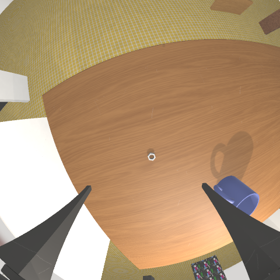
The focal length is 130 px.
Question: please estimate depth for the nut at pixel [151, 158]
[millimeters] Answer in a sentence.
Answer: The z-distance from the camera to the nut at pixel [151, 158] is 234 mm.

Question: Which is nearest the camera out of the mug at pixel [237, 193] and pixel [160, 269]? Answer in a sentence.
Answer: Of the mug at pixel [237, 193] and pixel [160, 269], the one in front from the camera's view is the mug at pixel [237, 193].

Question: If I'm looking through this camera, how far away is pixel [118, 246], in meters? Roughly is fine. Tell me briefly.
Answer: In camera coordinates, pixel [118, 246] has a depth of 0.30 m.

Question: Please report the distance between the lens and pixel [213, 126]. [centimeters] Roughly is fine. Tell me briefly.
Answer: The distance from the camera to pixel [213, 126] is 22 cm.

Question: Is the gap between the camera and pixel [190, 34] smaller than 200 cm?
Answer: Yes

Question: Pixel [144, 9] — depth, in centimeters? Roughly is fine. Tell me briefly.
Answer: The range from the camera to pixel [144, 9] is 84 cm.

